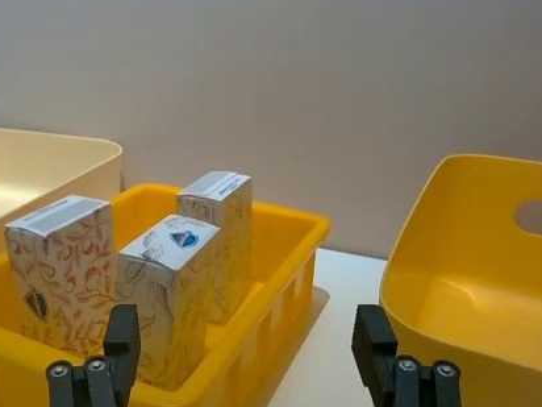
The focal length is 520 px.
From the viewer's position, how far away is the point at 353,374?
354mm

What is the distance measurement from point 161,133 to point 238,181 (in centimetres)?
19.5

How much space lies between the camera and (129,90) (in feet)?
1.773

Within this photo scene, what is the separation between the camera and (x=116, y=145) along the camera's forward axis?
1.816 feet

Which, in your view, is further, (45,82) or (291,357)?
(45,82)

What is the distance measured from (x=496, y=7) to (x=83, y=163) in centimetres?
43.0

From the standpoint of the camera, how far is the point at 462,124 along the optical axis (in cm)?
46.2

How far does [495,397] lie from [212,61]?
39.9cm

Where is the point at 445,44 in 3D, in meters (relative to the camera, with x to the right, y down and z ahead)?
(0.142, -0.131, 0.445)

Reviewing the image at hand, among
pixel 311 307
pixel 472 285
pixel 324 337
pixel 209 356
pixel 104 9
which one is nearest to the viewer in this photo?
pixel 209 356

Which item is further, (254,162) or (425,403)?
(254,162)

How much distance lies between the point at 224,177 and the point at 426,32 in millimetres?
211

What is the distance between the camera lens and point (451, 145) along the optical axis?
470mm

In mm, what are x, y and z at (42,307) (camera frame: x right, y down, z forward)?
(-139, 63, 300)

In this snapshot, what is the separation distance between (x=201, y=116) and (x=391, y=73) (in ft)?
0.612

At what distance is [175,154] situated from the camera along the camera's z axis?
55.0 centimetres

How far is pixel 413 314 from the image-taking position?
16.50 inches

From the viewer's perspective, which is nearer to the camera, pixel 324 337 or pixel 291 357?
pixel 291 357

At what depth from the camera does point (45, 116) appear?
58.5cm

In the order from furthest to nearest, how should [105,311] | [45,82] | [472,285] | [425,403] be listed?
[45,82] → [472,285] → [105,311] → [425,403]

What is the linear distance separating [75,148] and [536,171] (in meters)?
0.454

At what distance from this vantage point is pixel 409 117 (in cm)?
47.2

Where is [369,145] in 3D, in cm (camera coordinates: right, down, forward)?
(8.9, -5.3, 48.9)
